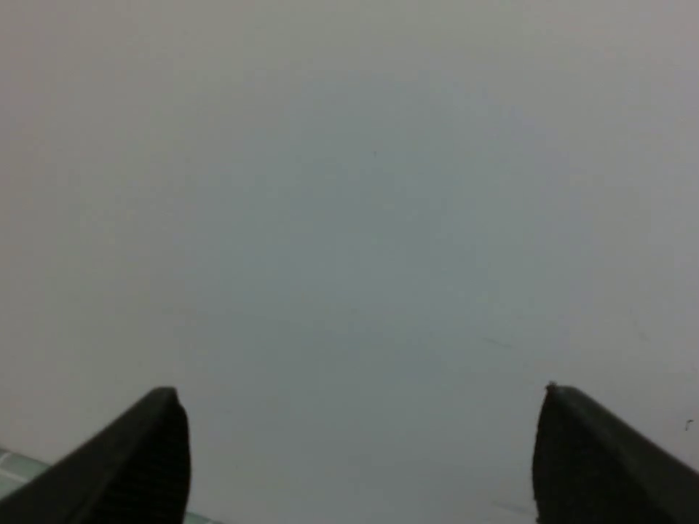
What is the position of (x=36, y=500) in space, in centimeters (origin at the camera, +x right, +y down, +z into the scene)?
(-3.7, 2.8, 7.8)

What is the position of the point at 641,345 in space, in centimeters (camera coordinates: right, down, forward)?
(11.9, 3.4, 26.9)

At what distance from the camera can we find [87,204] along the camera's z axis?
322 millimetres

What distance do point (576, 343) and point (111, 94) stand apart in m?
0.228

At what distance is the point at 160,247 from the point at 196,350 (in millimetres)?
59

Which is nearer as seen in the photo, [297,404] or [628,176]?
[628,176]

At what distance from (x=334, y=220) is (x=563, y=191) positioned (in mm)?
95

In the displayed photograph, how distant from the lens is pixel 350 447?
341 millimetres

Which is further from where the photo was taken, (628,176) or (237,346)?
(237,346)

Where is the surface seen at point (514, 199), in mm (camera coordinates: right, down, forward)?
(65, -24, 258)

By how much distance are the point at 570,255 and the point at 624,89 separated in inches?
2.59

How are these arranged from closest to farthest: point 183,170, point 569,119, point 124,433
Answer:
point 124,433 < point 569,119 < point 183,170

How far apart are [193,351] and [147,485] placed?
0.254m

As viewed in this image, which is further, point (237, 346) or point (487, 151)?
point (237, 346)

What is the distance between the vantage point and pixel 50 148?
12.37 inches

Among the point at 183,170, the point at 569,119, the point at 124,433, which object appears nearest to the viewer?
the point at 124,433

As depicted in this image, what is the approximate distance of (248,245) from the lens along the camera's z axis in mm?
305

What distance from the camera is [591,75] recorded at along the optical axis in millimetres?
231

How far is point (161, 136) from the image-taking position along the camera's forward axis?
29.3 centimetres

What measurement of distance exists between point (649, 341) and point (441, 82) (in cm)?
13.4

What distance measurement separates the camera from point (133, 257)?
32.8 centimetres

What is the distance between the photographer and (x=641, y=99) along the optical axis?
230 millimetres

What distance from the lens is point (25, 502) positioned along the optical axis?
78mm
